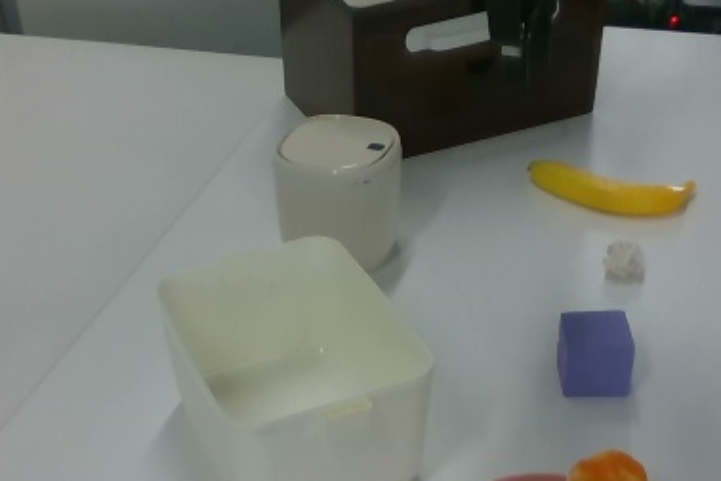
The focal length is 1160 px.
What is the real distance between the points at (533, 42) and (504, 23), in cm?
7.7
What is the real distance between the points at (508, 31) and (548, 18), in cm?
8.5
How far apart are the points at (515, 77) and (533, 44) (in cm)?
6.1
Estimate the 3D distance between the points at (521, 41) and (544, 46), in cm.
7.3
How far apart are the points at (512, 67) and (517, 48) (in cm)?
2.1
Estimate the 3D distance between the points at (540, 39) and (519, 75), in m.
0.06
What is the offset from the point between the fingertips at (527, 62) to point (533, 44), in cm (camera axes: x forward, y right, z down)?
1.7, 0.9, -2.0
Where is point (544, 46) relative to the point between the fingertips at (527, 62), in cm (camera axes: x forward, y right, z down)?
1.1, 1.9, -1.7
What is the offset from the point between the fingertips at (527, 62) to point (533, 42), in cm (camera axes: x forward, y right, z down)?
1.5, 0.9, -2.2
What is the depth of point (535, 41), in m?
1.10
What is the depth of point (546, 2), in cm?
107.3
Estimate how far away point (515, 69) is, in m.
1.05
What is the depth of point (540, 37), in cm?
109.7
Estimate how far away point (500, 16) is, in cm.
100.7
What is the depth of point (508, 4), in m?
0.99
